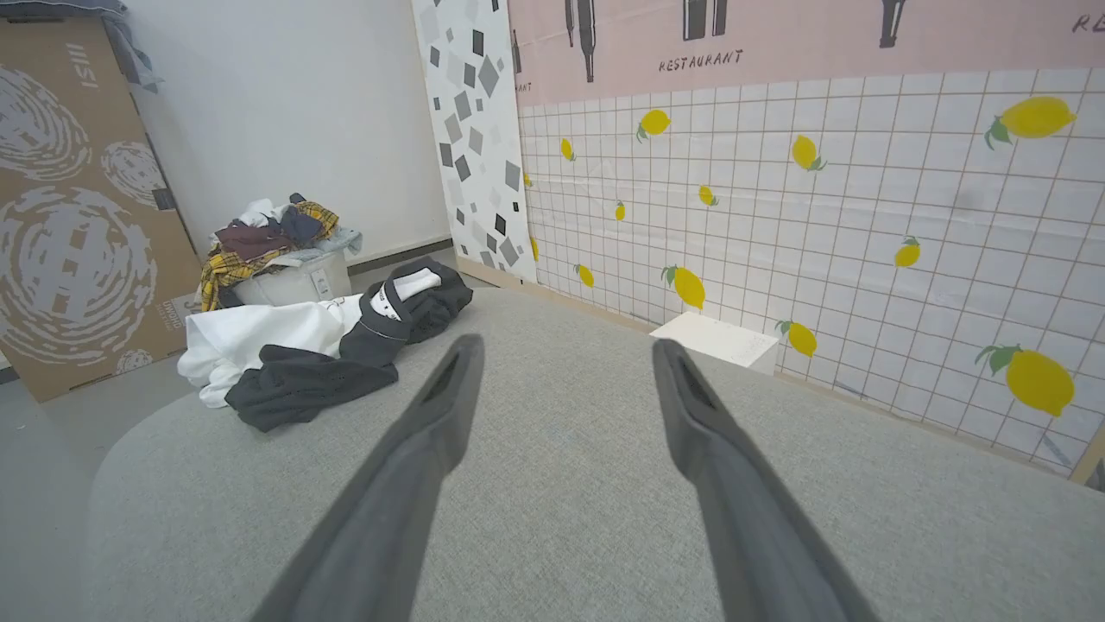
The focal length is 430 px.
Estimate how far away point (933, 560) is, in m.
0.21
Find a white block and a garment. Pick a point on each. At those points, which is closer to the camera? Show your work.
White block: at (735, 344), depth: about 83.1 cm
Garment: at (305, 381), depth: about 37.5 cm
Depths: 37.5 < 83.1
Closer: garment
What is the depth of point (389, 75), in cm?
176.7
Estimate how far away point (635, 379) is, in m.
0.38
